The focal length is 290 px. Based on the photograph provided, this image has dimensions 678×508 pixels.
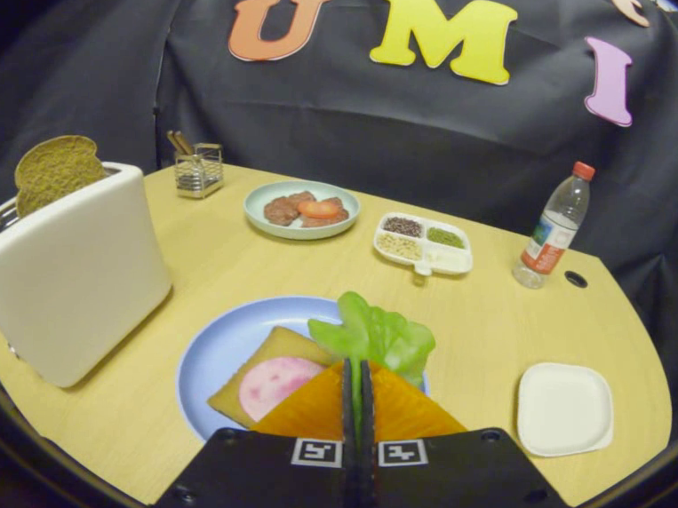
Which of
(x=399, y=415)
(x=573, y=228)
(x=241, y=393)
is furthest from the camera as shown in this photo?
(x=573, y=228)

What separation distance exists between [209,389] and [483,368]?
0.836ft

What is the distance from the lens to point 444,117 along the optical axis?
583mm

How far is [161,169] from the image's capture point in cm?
85.4

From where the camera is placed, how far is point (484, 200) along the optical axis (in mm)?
663

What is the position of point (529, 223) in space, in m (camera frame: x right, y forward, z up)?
(0.517, 0.653, 0.091)

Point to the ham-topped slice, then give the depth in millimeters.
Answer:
[275, 380], 193 millimeters

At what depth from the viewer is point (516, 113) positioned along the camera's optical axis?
51.1 cm

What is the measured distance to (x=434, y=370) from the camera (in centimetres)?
24.1

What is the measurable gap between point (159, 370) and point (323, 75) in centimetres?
77.4

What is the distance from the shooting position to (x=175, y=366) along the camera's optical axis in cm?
20.5

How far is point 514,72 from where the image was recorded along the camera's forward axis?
45.2cm

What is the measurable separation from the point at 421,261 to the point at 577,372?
0.28m

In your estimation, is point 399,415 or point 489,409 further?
point 489,409

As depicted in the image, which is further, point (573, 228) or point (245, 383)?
point (573, 228)

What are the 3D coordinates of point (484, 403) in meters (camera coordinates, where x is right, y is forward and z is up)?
(0.128, 0.202, -0.162)

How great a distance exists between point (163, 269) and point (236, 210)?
0.841 feet

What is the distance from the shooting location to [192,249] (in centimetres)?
37.2

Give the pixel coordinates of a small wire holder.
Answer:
(199, 170)

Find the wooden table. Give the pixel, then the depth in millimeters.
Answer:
(218, 269), 342 millimeters

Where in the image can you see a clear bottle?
(554, 226)
